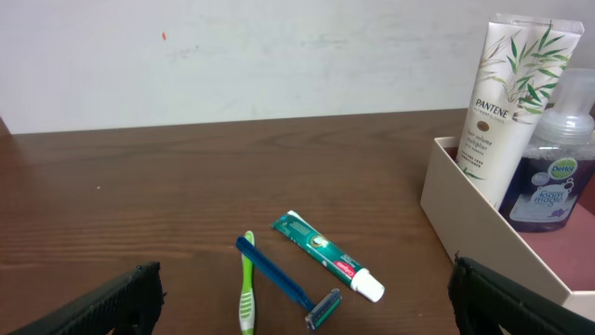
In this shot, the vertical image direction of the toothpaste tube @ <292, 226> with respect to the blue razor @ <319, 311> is up.
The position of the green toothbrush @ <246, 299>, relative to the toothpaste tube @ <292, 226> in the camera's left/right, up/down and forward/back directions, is 3.7 cm to the left, 4.7 cm down and 7.5 cm back.
